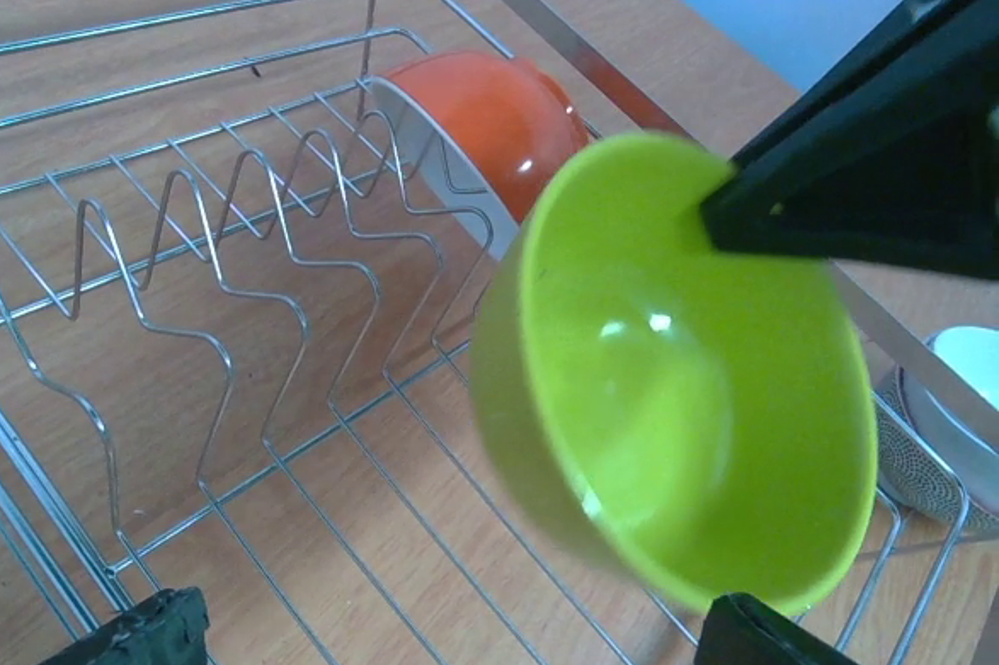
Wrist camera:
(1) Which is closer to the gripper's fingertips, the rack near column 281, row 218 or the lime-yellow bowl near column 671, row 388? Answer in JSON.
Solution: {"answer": "lime-yellow bowl"}
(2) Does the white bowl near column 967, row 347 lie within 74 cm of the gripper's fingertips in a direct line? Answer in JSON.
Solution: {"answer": true}
